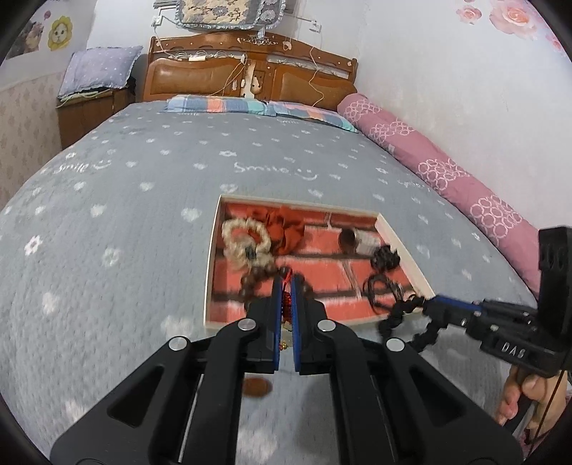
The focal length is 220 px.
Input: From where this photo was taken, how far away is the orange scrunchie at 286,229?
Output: 340 mm
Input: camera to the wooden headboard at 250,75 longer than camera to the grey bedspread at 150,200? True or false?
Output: True
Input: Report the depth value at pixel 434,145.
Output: 990 mm
